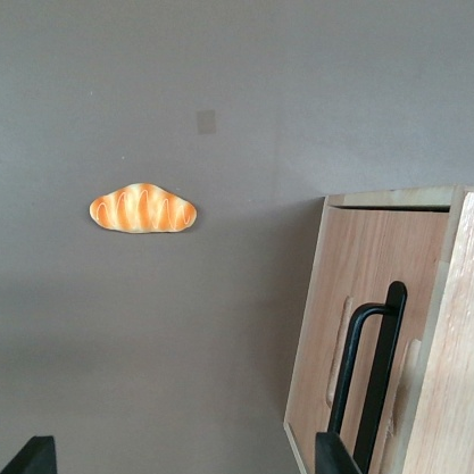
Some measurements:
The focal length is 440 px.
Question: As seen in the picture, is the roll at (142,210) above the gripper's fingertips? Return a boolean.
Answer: True.

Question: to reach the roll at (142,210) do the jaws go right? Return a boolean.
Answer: false

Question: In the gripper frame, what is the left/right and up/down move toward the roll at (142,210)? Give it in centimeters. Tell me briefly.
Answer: You'd move 7.8 cm left and 7.2 cm up.

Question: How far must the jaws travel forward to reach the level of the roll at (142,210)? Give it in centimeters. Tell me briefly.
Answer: Something like 41.4 cm.

